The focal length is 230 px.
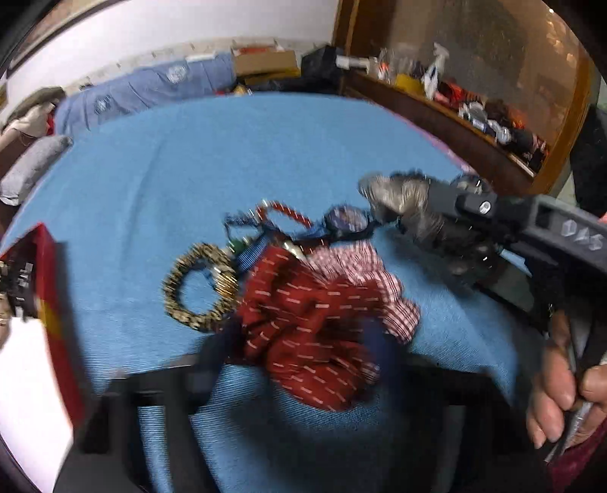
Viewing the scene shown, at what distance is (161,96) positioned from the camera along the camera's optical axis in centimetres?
99.4

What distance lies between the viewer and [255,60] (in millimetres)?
906

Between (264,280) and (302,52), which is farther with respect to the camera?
(302,52)

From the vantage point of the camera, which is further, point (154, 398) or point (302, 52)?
point (302, 52)

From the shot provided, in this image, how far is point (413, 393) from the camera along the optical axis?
5.7 centimetres

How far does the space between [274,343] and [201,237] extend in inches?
4.30

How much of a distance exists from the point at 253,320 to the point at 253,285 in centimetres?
1.6

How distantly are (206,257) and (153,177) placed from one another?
0.15m

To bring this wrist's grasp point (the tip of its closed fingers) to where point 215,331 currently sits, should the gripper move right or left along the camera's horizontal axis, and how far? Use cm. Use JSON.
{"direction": "left", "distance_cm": 5.1}

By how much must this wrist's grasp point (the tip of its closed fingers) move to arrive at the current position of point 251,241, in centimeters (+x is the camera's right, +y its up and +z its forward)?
(-3.6, 4.3, 3.9)

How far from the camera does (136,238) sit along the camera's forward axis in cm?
16.1

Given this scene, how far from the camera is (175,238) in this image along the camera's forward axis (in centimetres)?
16.7

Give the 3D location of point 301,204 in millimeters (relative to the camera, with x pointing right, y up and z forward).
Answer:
(1, 45, 214)

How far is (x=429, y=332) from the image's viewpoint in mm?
145

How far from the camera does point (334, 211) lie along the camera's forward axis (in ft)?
0.67

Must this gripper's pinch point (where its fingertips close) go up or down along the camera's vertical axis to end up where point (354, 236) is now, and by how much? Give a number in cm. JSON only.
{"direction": "up", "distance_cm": 4.8}

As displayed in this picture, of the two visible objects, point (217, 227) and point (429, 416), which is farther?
point (217, 227)

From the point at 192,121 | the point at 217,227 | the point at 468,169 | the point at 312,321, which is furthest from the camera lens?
the point at 468,169

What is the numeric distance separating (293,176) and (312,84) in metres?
1.19

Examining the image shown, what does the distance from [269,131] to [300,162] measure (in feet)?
0.35

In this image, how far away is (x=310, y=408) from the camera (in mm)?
106

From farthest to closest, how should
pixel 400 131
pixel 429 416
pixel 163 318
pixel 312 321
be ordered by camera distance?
1. pixel 400 131
2. pixel 163 318
3. pixel 312 321
4. pixel 429 416

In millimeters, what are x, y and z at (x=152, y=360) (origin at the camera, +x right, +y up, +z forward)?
(-87, -64, 106)

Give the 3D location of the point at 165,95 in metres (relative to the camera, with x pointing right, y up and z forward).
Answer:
(-0.829, 0.965, 1.000)

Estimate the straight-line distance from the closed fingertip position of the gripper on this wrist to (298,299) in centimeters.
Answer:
3.1

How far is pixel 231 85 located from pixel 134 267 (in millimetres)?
1346

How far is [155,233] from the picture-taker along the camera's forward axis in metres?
0.17
